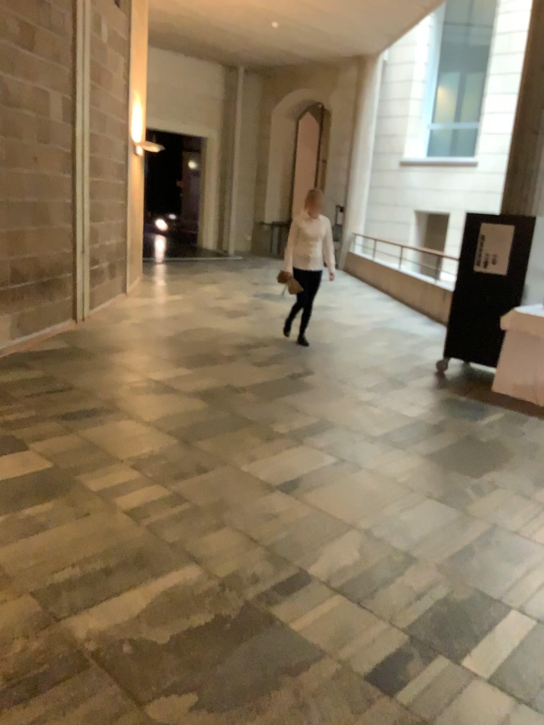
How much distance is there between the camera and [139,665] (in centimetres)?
197

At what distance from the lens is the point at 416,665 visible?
6.77 ft

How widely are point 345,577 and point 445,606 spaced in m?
0.40

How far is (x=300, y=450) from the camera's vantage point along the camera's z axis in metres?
3.81

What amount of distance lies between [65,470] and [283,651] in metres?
1.73

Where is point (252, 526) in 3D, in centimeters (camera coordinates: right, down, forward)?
(-10, 78, 287)

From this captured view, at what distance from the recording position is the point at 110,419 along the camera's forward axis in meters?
4.07

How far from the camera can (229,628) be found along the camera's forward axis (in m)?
2.16

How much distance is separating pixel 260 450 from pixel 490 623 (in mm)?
1756

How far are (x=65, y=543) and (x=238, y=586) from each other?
777 millimetres

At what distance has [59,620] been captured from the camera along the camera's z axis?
7.05 feet

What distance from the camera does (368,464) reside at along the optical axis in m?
3.68

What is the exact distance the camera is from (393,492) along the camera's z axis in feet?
10.9

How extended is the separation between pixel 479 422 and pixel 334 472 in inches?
63.3

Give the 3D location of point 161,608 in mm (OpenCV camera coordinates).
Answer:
(-411, 914, 2242)

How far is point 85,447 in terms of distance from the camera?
11.8ft

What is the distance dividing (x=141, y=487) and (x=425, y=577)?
147 cm

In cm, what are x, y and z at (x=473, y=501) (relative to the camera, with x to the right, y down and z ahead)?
(108, 76, 331)
